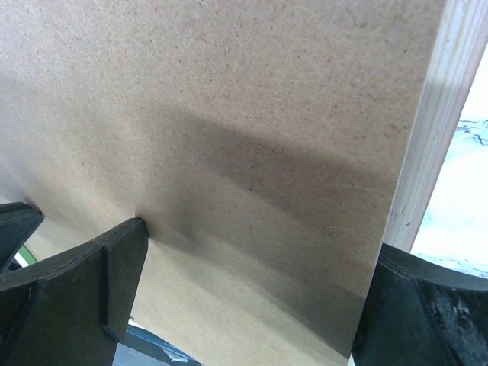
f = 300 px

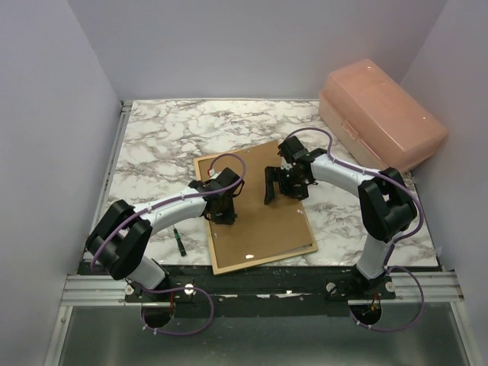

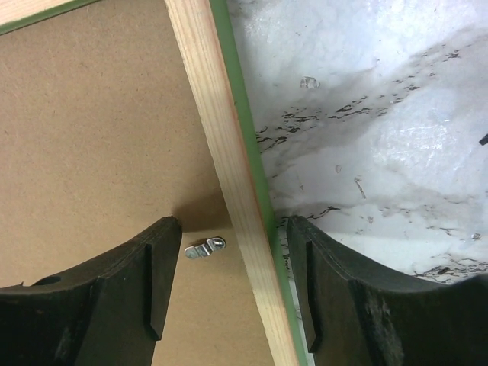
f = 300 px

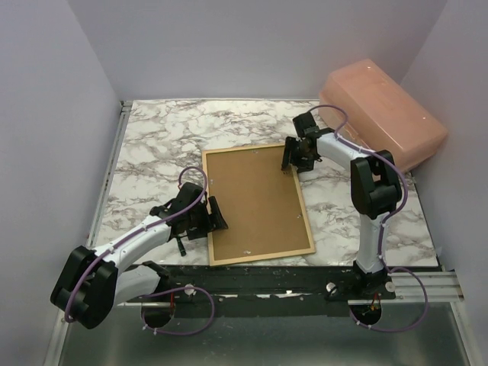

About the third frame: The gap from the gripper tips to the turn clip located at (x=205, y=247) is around 2 cm.
